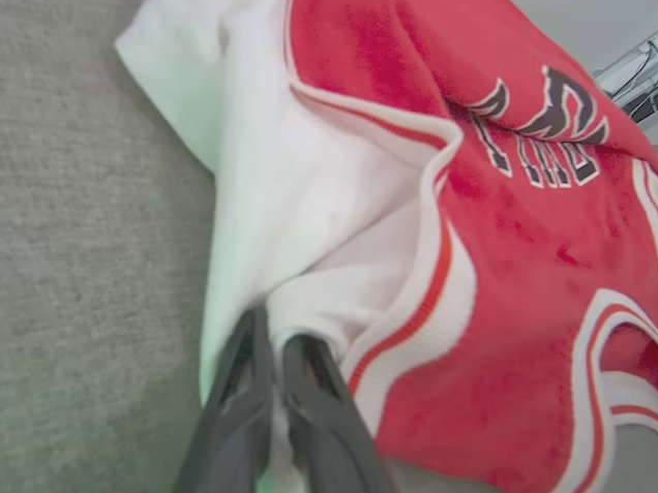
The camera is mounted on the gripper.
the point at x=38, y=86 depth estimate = 9.4 cm.
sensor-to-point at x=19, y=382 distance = 7.2 cm.
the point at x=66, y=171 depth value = 9.0 cm.
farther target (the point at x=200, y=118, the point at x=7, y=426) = The point at x=200, y=118.
